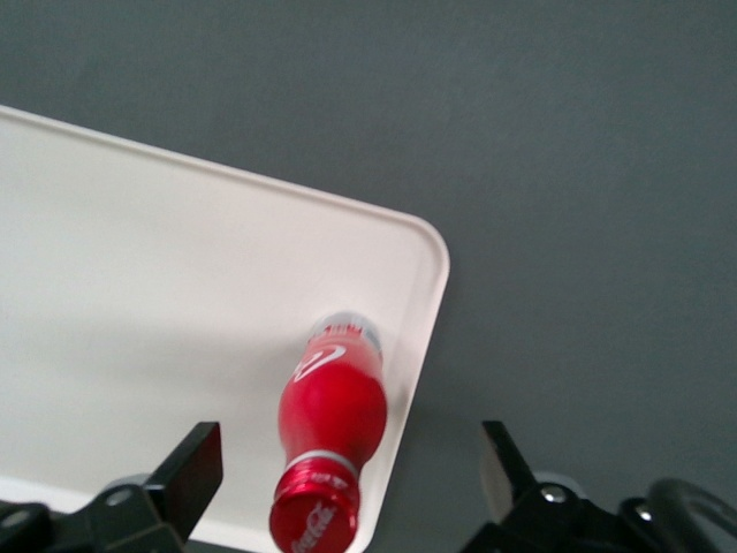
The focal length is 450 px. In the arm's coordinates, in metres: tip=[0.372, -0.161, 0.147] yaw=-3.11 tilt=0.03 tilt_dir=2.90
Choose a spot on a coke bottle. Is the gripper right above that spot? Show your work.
Coke bottle: pixel (336, 448)
Where the gripper would land: (345, 429)
Gap right in the image ≈ -0.003 m
Gap up in the image ≈ -0.003 m
Image right, in the arm's axes = (cos(yaw), sin(yaw)) = (cos(-3.11), sin(-3.11)) = (-1.000, -0.032)
Image up, in the arm's axes = (-sin(yaw), cos(yaw)) = (0.032, -1.000)
Move = gap right × image right + gap up × image up = -0.003 × (-1.000, -0.032) + (-0.003) × (0.032, -1.000) = (0.003, 0.003) m
New position = tip + move = (0.372, -0.161) + (0.003, 0.003) = (0.375, -0.158) m
Distance to move = √(0.003² + 0.003²) = 0.004 m
Lined up (within 0.02 m)? 0.004 < 0.02, so yes
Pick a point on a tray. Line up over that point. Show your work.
Tray: pixel (134, 331)
Where the gripper would land: (345, 429)
Gap right in the image ≈ -0.142 m
Gap up in the image ≈ 0.003 m
Image right, in the arm's axes = (cos(yaw), sin(yaw)) = (cos(-3.11), sin(-3.11)) = (-1.000, -0.032)
Image up, in the arm's axes = (-sin(yaw), cos(yaw)) = (0.032, -1.000)
Move = gap right × image right + gap up × image up = -0.142 × (-1.000, -0.032) + 0.003 × (0.032, -1.000) = (0.142, 0.002) m
New position = tip + move = (0.372, -0.161) + (0.142, 0.002) = (0.514, -0.159) m
Distance to move = √(0.142² + 0.002²) = 0.142 m
Lined up to begin with (within 0.02 m)? 0.142 ≥ 0.02, so no
